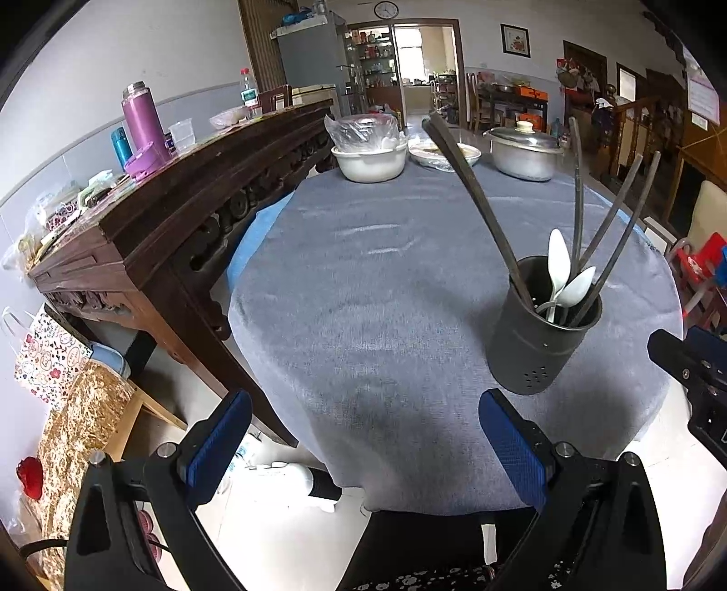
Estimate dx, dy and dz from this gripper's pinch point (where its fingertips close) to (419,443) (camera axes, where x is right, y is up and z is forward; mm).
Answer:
(48, -76, 82)

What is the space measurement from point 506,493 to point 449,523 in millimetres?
76

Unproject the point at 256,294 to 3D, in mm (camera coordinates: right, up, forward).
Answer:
(-148, 24, 370)

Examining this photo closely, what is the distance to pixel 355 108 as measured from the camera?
8.549ft

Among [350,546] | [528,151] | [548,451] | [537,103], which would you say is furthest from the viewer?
[537,103]

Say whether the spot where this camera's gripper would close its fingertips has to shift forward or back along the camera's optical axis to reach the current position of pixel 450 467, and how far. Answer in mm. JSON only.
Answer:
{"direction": "forward", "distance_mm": 65}

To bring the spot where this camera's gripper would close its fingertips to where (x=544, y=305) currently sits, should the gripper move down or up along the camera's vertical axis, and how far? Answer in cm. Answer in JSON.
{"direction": "up", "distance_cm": 3.9}

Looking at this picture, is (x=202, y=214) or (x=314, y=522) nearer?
(x=202, y=214)

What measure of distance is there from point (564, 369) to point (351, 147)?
1.870 ft

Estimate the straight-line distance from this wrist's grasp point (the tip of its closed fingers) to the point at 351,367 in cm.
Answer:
14.6

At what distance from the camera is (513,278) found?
179 millimetres

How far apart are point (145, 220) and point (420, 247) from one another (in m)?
0.395

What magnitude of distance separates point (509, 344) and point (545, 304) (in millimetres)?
44

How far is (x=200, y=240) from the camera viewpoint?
395mm

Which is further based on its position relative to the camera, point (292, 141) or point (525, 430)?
point (292, 141)

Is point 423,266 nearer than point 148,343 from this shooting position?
Yes

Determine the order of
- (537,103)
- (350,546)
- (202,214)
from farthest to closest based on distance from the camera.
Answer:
(537,103), (350,546), (202,214)

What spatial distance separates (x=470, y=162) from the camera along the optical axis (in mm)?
599

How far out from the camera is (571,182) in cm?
54.2

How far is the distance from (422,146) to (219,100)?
5.895ft

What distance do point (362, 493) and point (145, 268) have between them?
72.3 centimetres

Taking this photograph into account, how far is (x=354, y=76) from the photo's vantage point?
2.603 m

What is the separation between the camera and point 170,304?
34.0cm

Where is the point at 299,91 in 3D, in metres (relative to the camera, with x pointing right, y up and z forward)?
(-0.406, 1.414, 1.342)

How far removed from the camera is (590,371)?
0.719 feet

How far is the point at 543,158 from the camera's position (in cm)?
48.4

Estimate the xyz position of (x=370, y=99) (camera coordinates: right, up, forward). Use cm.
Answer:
(13.3, 349.3, 361.6)
